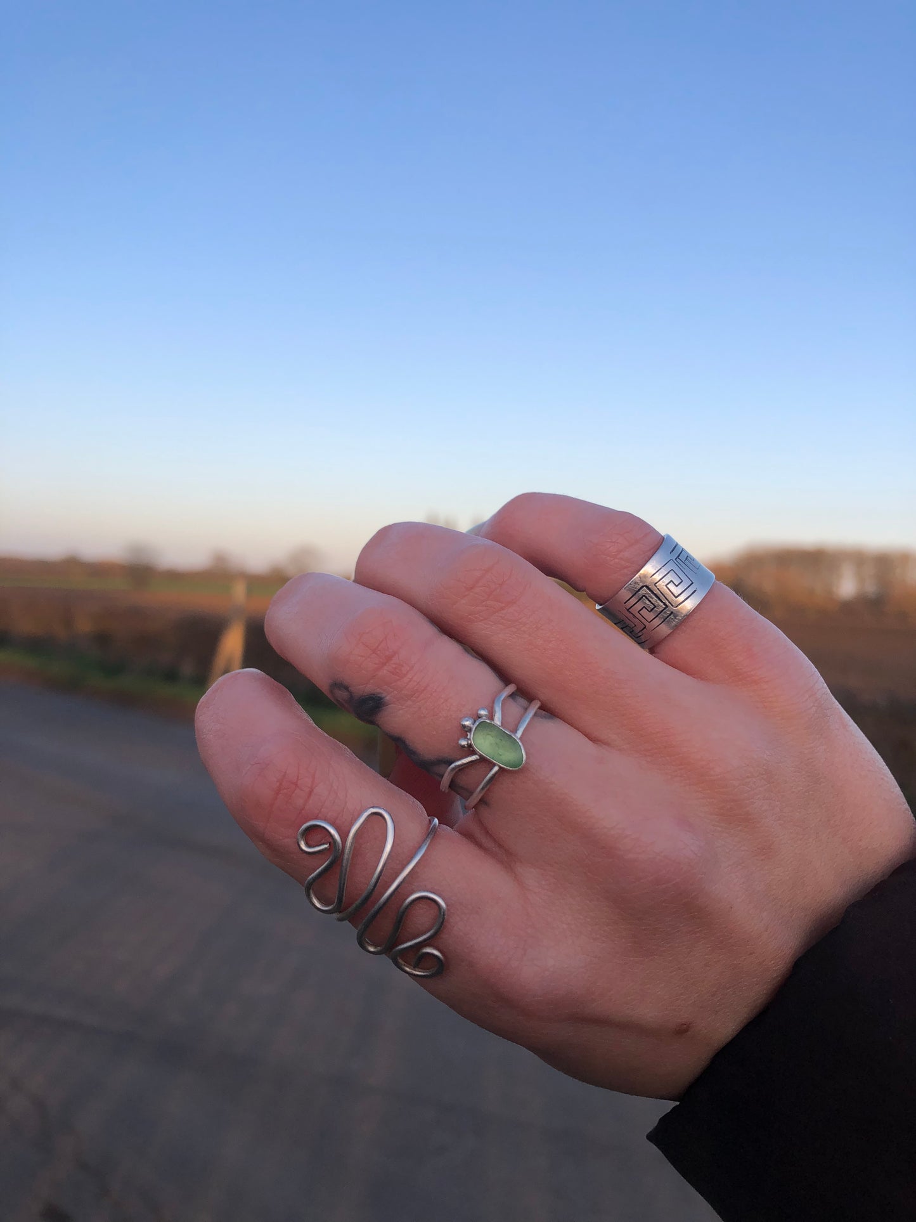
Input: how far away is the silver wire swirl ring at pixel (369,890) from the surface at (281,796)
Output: ~1.6 cm
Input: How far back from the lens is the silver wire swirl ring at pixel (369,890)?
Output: ~11.3 cm
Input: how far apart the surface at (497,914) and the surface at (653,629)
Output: ~4.3 cm
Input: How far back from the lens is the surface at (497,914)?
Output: ~11.7 cm
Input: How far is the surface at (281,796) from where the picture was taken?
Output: ~11.4 cm
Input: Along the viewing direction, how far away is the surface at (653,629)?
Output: ~12.4 cm
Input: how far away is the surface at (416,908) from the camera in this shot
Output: ~11.4 cm
